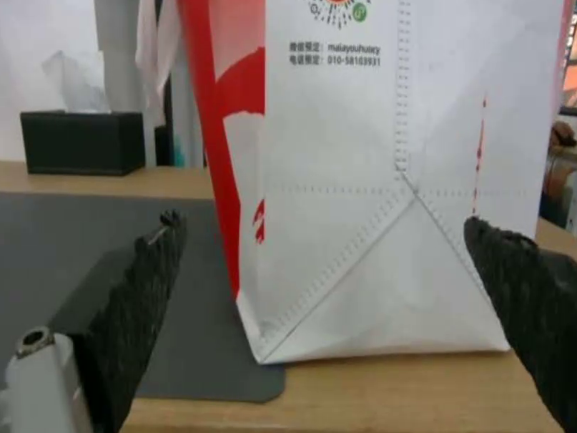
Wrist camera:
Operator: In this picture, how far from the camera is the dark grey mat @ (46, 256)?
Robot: About 15.6 inches.
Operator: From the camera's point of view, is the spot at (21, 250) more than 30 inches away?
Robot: Nope.
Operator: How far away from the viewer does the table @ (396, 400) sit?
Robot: About 8.4 inches.
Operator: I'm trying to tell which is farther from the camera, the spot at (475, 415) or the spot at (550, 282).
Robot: The spot at (475, 415).
